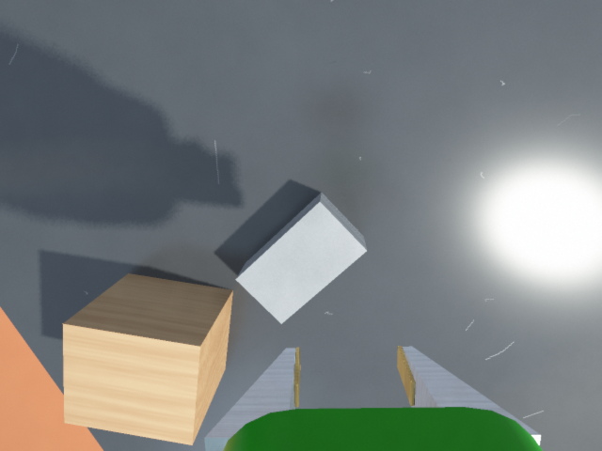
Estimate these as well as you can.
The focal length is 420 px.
> What depth would a depth sensor at the camera report for the block at [302, 258]?
8.2 inches
> What distance separates point [507, 130] from the camera?
8.3 inches
> Quick sanity check: point [467, 194] more than 4.4 inches out from the camera? Reply YES or NO.
YES
> What's the range from the camera to point [89, 205]?
9.4 inches
